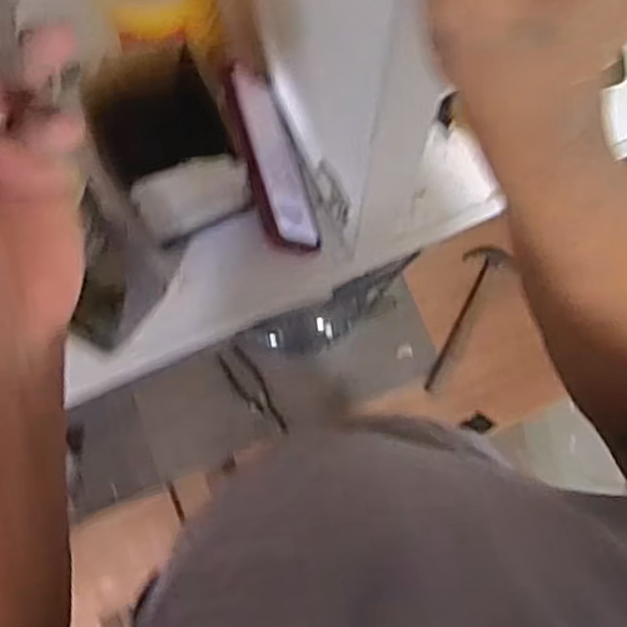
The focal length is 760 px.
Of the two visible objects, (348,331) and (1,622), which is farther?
(348,331)

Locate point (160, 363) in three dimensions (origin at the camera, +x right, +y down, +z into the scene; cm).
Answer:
(-13.9, 4.5, 68.9)

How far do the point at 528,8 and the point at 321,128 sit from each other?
1.608 feet

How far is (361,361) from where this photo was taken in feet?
4.78

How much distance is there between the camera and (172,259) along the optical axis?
0.67 meters

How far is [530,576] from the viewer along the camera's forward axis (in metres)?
0.28

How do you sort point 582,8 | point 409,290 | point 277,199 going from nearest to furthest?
1. point 582,8
2. point 277,199
3. point 409,290

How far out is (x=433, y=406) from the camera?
144.4 cm

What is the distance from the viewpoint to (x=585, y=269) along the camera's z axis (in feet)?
1.05

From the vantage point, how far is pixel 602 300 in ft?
1.09

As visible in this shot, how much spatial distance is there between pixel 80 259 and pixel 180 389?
43.64 inches

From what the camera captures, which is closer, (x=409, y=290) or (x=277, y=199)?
(x=277, y=199)

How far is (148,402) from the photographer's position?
142.4 centimetres

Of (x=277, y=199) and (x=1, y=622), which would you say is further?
(x=277, y=199)

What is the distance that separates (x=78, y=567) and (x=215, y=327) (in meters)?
0.90

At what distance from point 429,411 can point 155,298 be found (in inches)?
34.49

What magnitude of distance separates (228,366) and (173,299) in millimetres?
765

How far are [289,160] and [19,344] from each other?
1.282ft

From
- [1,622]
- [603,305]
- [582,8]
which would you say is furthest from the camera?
[1,622]

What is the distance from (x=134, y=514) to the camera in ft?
4.66

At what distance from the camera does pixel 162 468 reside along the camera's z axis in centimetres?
142.5

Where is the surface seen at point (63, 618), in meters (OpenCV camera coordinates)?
(-0.137, 0.167, 0.415)

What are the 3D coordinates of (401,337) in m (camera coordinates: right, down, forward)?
(0.167, 0.045, 1.439)
